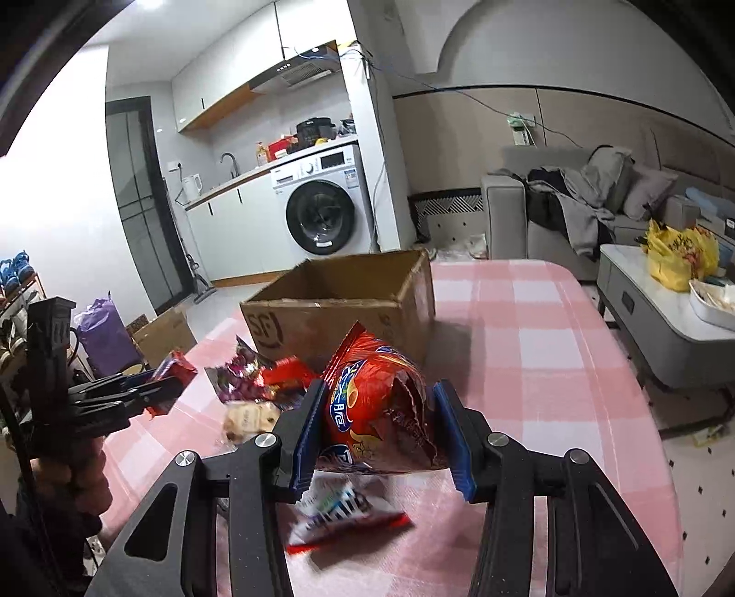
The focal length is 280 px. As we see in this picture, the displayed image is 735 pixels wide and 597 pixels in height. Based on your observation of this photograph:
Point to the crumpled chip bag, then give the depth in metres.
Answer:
(381, 404), 0.086 metres

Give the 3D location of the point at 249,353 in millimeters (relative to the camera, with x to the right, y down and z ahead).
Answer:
(-170, 48, 336)

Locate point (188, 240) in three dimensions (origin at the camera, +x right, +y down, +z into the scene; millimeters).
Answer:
(-2321, -919, 2748)

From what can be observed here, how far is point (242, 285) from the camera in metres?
2.881

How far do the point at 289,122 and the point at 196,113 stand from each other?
117.9 cm

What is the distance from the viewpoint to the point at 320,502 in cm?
16.9

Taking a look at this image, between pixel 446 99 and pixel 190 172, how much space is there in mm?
3009

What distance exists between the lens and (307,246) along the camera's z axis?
2086 millimetres

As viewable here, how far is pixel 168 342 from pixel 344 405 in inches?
71.15

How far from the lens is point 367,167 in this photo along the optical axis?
1.697m

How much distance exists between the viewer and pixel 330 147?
1711mm

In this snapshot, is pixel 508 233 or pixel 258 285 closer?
pixel 508 233

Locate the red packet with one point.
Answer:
[177, 368]

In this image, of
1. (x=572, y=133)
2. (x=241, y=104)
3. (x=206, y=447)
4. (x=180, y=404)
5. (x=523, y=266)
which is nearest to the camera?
(x=206, y=447)

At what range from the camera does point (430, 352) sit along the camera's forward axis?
36.9 cm

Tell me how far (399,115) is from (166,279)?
3.016 m

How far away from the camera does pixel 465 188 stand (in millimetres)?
2178

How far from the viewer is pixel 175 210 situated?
8.189 ft

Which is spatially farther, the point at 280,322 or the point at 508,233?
the point at 508,233
